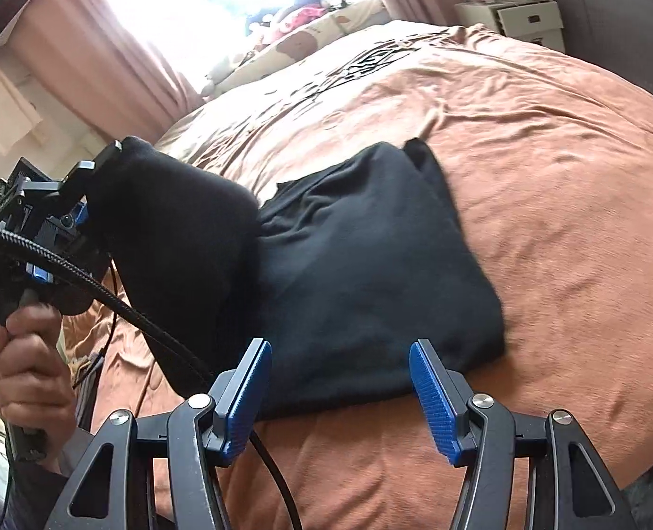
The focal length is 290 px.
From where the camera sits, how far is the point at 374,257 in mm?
234

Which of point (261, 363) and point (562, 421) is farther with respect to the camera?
point (261, 363)

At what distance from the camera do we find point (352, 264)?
0.240 meters

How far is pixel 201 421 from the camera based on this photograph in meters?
0.072

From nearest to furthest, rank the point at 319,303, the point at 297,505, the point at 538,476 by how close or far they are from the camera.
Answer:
the point at 538,476 < the point at 297,505 < the point at 319,303

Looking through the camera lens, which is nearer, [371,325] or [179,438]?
[179,438]

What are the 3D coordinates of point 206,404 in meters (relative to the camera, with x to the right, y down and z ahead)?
(-0.036, 0.041, 0.077)

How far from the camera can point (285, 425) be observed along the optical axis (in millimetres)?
206

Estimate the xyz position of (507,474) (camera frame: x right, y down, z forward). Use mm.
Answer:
(42, 49, 48)

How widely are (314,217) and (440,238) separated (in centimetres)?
13.3

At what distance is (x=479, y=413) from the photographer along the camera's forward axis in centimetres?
7.0

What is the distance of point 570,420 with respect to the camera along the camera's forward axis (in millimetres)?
58

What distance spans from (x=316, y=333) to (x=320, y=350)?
1.5cm

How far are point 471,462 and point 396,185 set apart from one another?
9.67 inches

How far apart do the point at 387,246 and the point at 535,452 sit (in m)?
0.189

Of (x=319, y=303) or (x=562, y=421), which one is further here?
(x=319, y=303)

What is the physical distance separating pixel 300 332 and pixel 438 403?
156mm

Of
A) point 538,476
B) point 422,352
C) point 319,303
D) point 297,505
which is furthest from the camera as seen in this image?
point 319,303

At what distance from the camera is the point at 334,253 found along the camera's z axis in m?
0.256

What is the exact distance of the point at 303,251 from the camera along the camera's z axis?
27.5 centimetres

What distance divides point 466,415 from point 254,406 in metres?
0.067

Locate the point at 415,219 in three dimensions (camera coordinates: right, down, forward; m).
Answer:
(0.073, -0.038, 0.238)

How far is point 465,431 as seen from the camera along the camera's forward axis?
0.223ft
